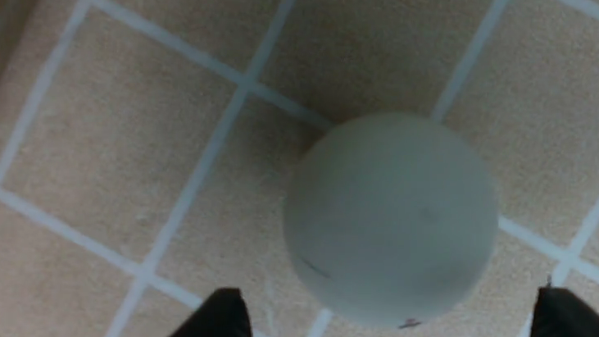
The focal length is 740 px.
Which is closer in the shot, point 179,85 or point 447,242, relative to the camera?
point 447,242

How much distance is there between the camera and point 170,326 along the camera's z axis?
169 millimetres

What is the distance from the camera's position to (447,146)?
0.130 metres

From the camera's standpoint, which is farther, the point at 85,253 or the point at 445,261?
the point at 85,253

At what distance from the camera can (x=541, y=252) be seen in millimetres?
155

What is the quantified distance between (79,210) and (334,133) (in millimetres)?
67

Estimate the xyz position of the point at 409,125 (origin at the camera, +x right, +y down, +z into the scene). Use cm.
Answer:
(2.0, -0.8, 13.0)

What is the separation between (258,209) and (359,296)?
0.043 metres

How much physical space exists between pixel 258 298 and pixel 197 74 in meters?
0.051

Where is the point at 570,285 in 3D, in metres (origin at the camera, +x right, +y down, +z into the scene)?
(0.058, 0.025, 0.154)

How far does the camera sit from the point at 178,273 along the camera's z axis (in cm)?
16.7

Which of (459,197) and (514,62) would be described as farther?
(514,62)

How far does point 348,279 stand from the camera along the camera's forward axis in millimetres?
126

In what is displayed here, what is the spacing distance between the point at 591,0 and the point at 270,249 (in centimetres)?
8.7

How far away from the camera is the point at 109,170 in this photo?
0.168 metres

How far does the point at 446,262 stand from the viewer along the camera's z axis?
0.411 feet

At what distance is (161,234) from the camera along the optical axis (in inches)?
6.59

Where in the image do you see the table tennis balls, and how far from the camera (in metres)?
[393,217], 0.123 metres
